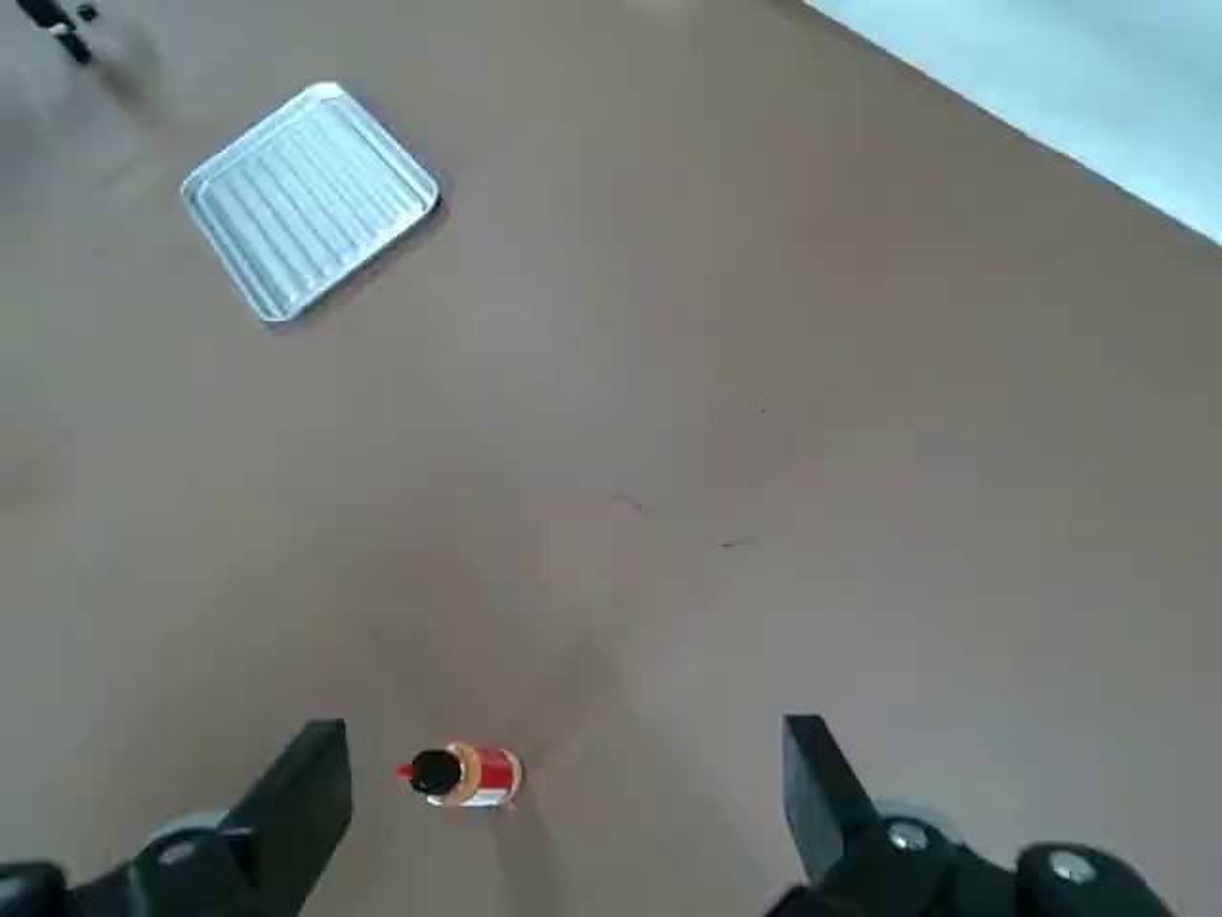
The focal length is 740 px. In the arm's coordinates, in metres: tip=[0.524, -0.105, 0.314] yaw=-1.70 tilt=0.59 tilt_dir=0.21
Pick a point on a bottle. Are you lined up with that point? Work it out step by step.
Bottle: at (466, 776)
Going straight down, the gripper lands at: (720, 777)
Error right in the image ≈ -0.125 m
Error up in the image ≈ -0.001 m
Image right, in the arm's axes = (cos(yaw), sin(yaw)) = (cos(-1.70), sin(-1.70)) = (-0.129, -0.992)
Image up, in the arm's axes = (-sin(yaw), cos(yaw)) = (0.992, -0.129)
Move = error right × image right + error up × image up = -0.125 × (-0.129, -0.992) + (-0.001) × (0.992, -0.129) = (0.015, 0.124) m
Target = tip + move = (0.524, -0.105) + (0.015, 0.124) = (0.539, 0.019) m
Distance to move = √(0.015² + 0.124²) = 0.125 m
Lined up (within 0.02 m)? 0.125 ≥ 0.02, so no
